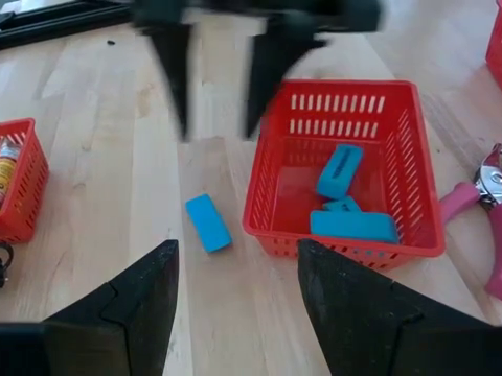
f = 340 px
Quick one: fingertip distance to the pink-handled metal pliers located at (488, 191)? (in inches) 9.5 in.
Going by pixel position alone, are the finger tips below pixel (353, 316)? No.
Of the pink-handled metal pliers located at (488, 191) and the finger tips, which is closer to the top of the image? The pink-handled metal pliers located at (488, 191).
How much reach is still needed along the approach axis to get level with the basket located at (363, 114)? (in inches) 7.9 in.
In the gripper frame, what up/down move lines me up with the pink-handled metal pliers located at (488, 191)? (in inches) Down 1.1 in.
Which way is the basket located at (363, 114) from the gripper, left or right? Right.
